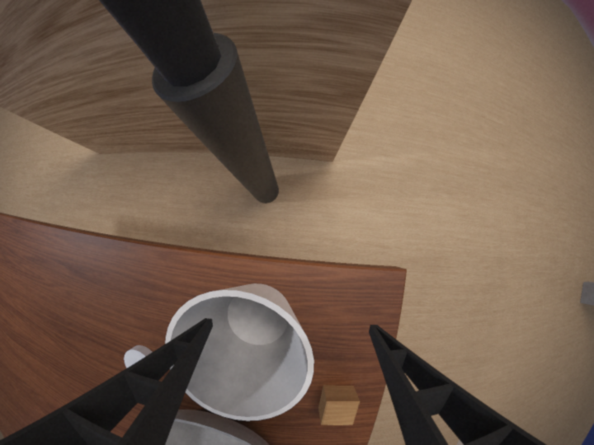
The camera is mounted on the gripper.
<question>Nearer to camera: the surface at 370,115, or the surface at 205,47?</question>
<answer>The surface at 205,47</answer>
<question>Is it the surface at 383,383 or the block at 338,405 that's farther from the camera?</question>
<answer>The surface at 383,383</answer>
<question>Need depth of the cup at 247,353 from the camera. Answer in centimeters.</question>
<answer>Around 17.5 centimetres</answer>
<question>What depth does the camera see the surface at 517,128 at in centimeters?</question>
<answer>Around 89.3 centimetres</answer>
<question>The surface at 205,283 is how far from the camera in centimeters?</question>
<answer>Around 19.6 centimetres</answer>
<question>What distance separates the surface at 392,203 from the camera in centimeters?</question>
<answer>Around 85.7 centimetres</answer>
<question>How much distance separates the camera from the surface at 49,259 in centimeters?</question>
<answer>Around 19.4 centimetres</answer>
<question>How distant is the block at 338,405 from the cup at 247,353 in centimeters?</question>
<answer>Around 8.6 centimetres</answer>
